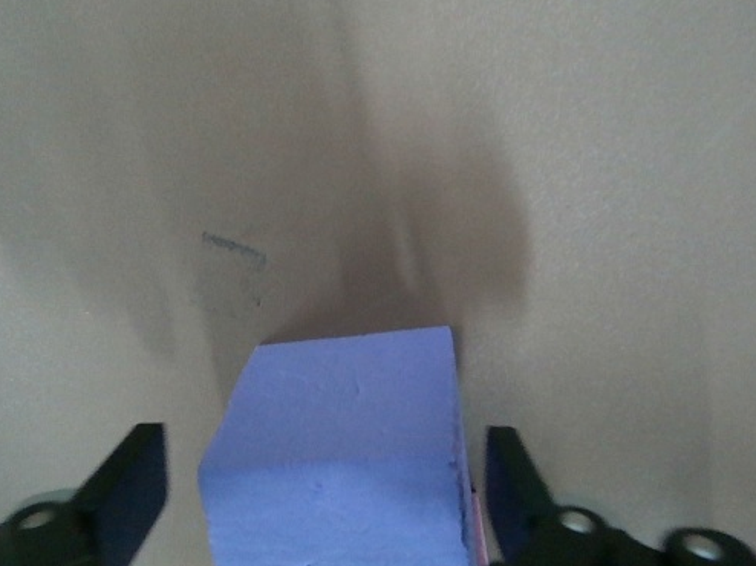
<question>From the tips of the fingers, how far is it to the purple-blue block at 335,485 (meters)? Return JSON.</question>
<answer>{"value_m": 0.046}</answer>
